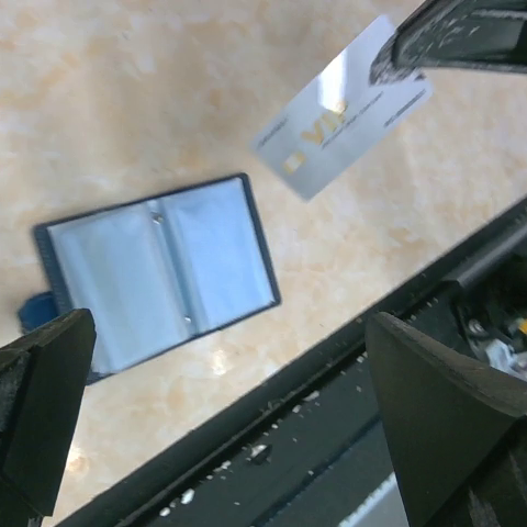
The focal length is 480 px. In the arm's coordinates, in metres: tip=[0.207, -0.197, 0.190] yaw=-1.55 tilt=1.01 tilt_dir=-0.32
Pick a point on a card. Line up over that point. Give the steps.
Card: pixel (362, 96)
Going straight down, the gripper lands at: (102, 307)
Error right in the image: about 0.095 m
Error up in the image: about 0.107 m
Image right, in the arm's axes = (cos(yaw), sin(yaw)) = (cos(-1.55), sin(-1.55)) = (0.021, -1.000)
Image up, in the arm's axes = (-sin(yaw), cos(yaw)) = (1.000, 0.021)
Move = error right * image right + error up * image up = 0.095 * (0.021, -1.000) + 0.107 * (1.000, 0.021) = (0.109, -0.093) m
New position = tip + move = (0.207, -0.197) + (0.109, -0.093) = (0.316, -0.290) m
Distance to move = sqrt(0.109^2 + (-0.093)^2) = 0.143 m
Lined up already (within 0.02 m)? 0.143 >= 0.02, so no
